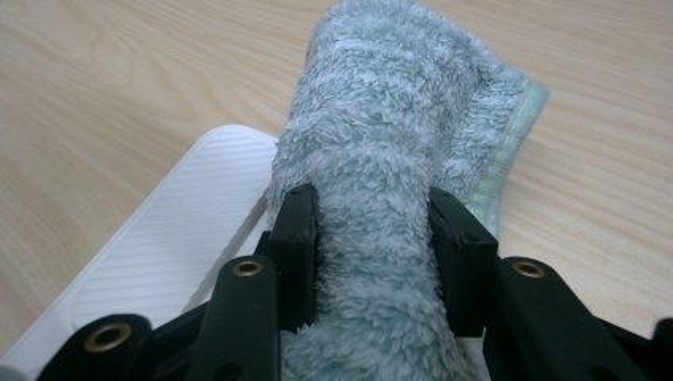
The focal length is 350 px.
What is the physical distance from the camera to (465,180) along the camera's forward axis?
99 millimetres

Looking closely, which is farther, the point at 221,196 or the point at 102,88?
the point at 102,88

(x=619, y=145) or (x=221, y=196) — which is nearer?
(x=221, y=196)

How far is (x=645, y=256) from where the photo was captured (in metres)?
0.127

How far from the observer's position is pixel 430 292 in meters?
0.069

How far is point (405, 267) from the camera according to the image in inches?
2.73

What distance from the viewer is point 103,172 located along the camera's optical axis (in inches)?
6.54

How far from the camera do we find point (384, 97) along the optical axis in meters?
0.089

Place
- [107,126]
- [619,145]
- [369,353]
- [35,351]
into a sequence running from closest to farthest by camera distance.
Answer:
[369,353] → [35,351] → [619,145] → [107,126]

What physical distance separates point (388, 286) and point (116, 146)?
0.168 metres

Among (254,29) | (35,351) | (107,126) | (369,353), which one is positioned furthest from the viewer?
(254,29)

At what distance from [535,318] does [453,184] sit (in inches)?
2.01

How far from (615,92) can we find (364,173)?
0.562 feet

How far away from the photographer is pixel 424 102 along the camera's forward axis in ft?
0.297

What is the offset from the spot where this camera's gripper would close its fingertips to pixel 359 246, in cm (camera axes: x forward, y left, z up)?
(-4.0, 0.4, -0.5)

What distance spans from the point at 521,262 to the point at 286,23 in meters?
0.215

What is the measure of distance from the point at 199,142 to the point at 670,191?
0.654 ft

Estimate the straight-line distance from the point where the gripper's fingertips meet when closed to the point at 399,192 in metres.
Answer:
0.036

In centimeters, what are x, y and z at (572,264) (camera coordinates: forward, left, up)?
(12.8, -8.8, -2.8)

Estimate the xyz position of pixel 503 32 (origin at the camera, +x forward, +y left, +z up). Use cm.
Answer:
(20.7, -10.2, 9.5)

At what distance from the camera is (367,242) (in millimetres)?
73

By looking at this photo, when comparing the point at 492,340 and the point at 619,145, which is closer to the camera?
the point at 492,340

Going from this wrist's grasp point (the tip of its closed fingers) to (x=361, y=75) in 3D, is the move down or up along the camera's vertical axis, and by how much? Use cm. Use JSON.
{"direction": "up", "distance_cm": 3.8}

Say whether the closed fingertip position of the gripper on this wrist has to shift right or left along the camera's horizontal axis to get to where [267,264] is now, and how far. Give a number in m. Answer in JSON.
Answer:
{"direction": "left", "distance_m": 0.022}

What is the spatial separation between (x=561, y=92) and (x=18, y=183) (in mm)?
274

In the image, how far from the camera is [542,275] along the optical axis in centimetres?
6.3

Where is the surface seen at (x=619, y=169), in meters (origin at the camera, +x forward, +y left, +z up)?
(0.149, -0.124, 0.009)
